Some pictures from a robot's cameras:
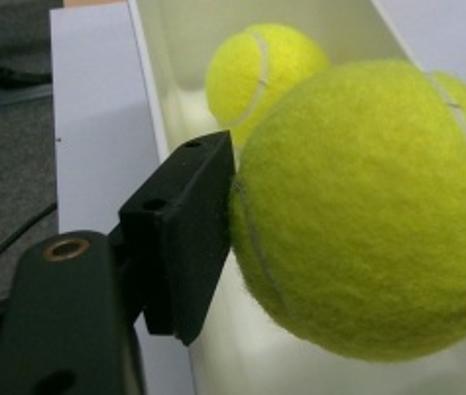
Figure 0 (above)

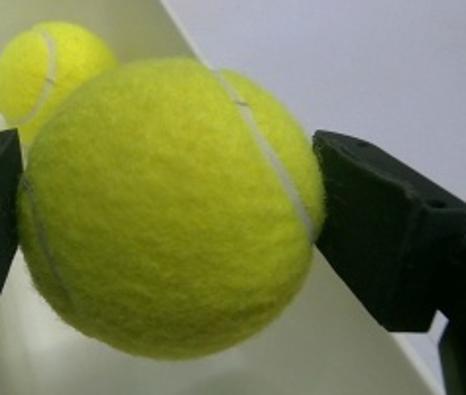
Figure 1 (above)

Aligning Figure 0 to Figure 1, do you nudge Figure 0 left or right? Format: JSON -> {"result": "left"}
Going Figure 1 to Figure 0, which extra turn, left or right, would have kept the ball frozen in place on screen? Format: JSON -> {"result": "right"}
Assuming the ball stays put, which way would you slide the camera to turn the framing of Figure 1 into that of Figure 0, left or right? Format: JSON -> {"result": "left"}
